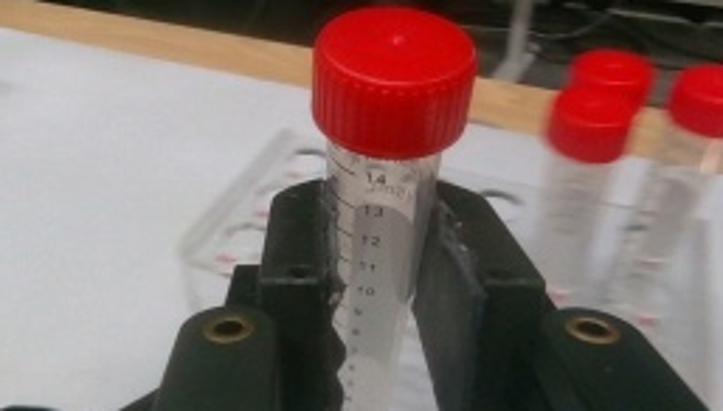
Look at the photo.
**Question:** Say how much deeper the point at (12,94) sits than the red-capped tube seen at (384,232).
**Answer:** Roughly 35 centimeters farther from the camera.

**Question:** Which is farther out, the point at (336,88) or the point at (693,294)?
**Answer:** My answer is the point at (693,294).

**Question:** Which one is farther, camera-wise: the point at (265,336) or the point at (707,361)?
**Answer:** The point at (707,361), it's more distant.

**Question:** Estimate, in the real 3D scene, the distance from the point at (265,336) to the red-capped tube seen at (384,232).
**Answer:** Around 2 centimeters.

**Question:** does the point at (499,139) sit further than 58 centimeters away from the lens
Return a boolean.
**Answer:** False

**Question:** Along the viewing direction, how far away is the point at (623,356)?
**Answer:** Somewhere near 7 centimeters.

